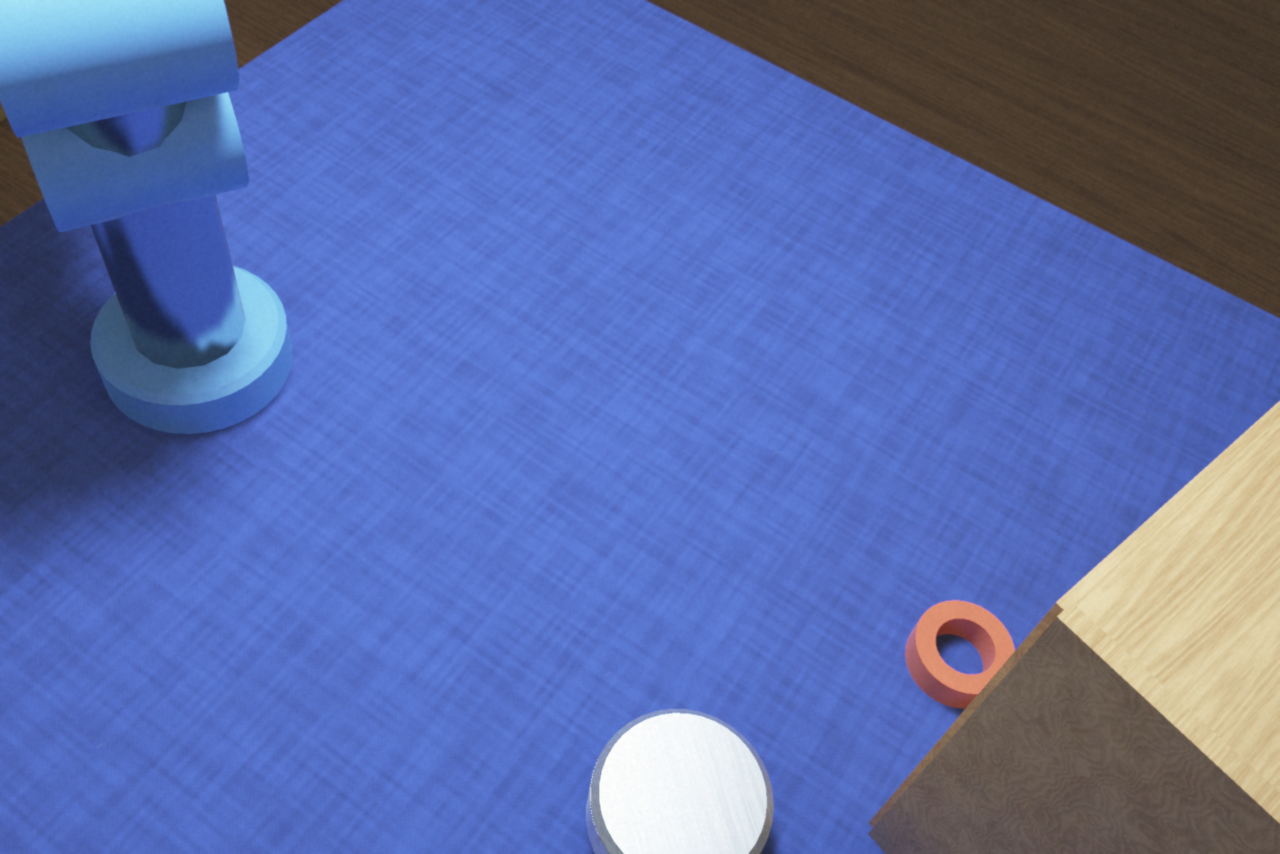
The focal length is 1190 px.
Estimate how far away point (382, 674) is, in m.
0.599
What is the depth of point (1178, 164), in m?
2.163
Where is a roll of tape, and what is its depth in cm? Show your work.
Position in the image: (968, 628)
Edge pixels: (921, 688), (987, 611)
Size in the image = sqrt((987 - 921)**2 + (688 - 611)**2) = 101 px
True size ~ 5.6 cm
Depth = focal length * true size / size in the image = 1190 * 5.6 / 101 = 66.0 cm
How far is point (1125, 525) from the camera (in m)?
0.702
